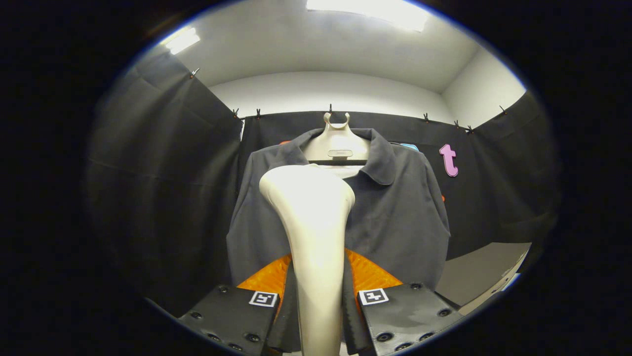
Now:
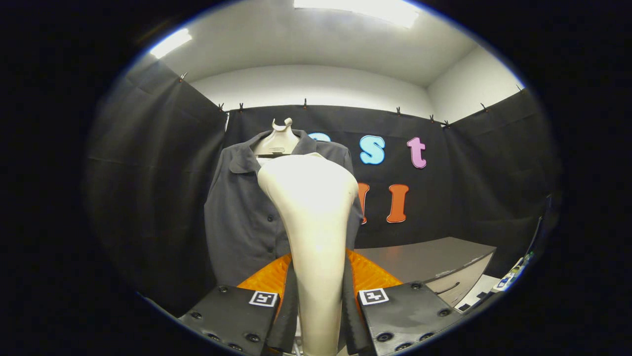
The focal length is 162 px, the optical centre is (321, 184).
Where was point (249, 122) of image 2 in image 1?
[268, 130]
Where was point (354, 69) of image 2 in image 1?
[370, 76]
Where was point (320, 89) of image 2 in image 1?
[340, 96]
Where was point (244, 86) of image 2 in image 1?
[260, 93]
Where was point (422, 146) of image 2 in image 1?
[453, 153]
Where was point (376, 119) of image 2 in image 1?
[407, 127]
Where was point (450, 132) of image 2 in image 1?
[474, 137]
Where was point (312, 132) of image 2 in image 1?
hidden
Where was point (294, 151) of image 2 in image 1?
[371, 155]
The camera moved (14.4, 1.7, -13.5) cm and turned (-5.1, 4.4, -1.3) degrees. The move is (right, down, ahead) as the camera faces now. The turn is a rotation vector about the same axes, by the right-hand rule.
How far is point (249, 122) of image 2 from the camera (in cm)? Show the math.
In image 1: (268, 130)
Lens distortion: too large to triangulate
Depth ≈ 121.8 cm
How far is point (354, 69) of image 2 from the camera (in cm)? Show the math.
In image 1: (370, 76)
Lens distortion: too large to triangulate
Depth ≈ 180.0 cm
